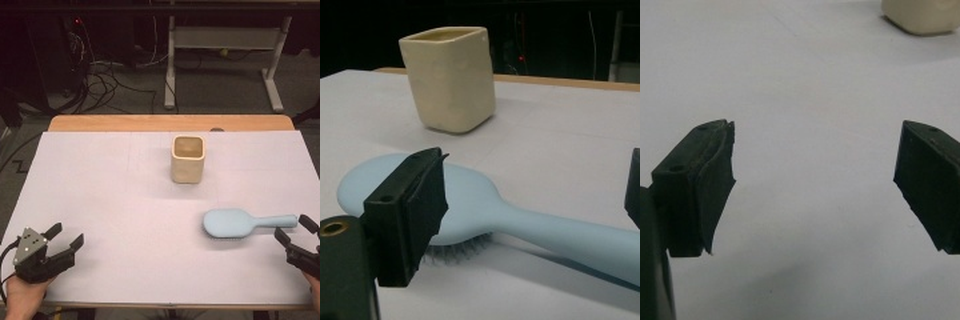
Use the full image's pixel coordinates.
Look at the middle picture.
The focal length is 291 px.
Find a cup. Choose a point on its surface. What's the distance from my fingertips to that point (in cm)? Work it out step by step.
Where the fingertips would meet: at (535, 176), depth ≈ 11.2 cm
Cup: at (449, 79), depth ≈ 30.2 cm
Ahead = object depth - fingertip depth = 30.2 - 11.2 = 19.0 cm
Right of the fingertips ≈ -7.4 cm
Down from the fingertips ≈ -9.0 cm
Straight-line distance = sqrt(ahead^2 + right^2 + down^2) = sqrt(19.0^2 + (-7.4)^2 + (-9.0)^2) = 22.3 cm
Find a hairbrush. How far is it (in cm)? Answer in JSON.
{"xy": [524, 223], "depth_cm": 17.7}
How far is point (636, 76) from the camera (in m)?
1.433
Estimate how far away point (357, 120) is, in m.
0.406
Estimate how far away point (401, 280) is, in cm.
7.2
